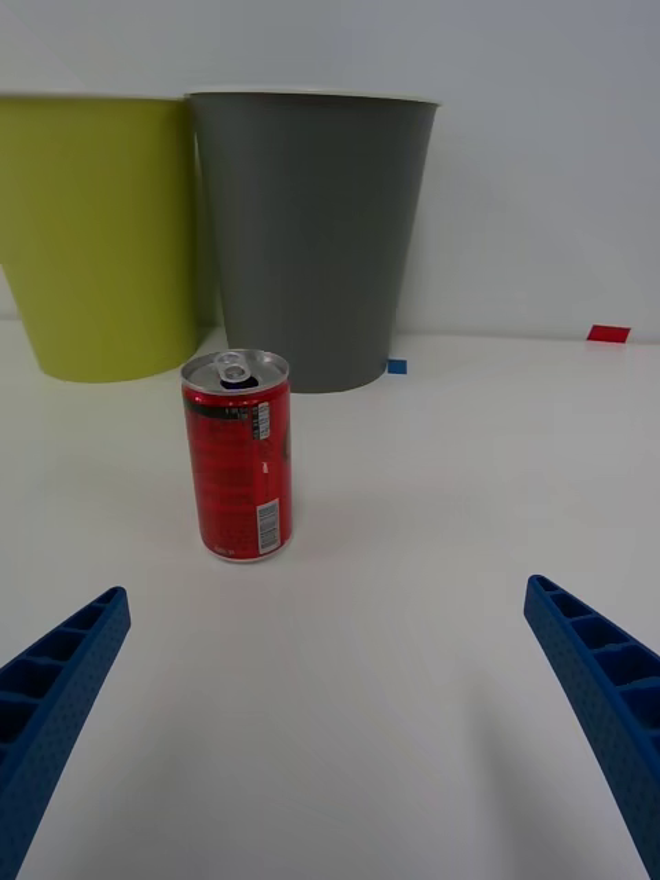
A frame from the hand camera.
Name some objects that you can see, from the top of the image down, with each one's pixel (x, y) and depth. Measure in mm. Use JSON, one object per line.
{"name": "gray bin", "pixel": [311, 197], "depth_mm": 390}
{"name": "yellow-green bin", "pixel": [98, 212], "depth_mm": 420}
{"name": "red soda can", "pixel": [237, 402], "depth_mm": 242}

